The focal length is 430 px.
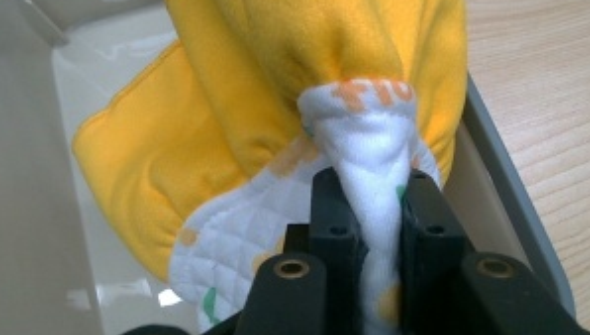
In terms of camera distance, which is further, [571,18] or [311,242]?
[571,18]

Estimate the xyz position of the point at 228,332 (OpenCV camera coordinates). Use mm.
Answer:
(-11, 27, 70)

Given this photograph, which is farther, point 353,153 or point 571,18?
point 571,18

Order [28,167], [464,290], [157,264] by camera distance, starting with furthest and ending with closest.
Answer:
[28,167] → [157,264] → [464,290]

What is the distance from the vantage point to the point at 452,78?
4.71 inches

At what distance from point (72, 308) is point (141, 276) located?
34mm

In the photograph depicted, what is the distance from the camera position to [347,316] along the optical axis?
0.080 m

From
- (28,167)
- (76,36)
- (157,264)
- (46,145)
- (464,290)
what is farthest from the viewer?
(76,36)

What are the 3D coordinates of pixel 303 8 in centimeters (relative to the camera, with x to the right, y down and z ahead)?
(0.2, -2.7, 7.5)

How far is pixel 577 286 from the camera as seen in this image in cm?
21.9

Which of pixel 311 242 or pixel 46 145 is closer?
pixel 311 242

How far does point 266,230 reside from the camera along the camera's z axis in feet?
0.387

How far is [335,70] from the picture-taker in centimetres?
7.8

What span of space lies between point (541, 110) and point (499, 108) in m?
0.026

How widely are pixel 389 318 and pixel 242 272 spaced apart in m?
0.057

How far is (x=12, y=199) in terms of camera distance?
7.37 inches

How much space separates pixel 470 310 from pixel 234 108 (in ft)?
0.282

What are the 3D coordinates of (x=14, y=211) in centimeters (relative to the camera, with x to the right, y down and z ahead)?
(-11.6, 1.8, 18.6)

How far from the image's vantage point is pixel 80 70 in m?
0.262

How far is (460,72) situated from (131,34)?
0.214 m

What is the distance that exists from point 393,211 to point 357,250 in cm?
1.0

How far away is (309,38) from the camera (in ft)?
0.249

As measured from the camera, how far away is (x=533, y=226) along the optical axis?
141 millimetres
